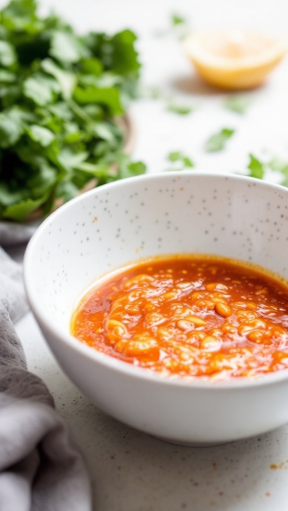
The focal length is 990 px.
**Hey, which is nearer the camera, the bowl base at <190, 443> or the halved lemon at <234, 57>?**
The bowl base

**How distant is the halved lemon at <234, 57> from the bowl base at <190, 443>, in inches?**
Approximately 14.7 inches

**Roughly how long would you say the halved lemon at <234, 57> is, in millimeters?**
Approximately 69 millimeters

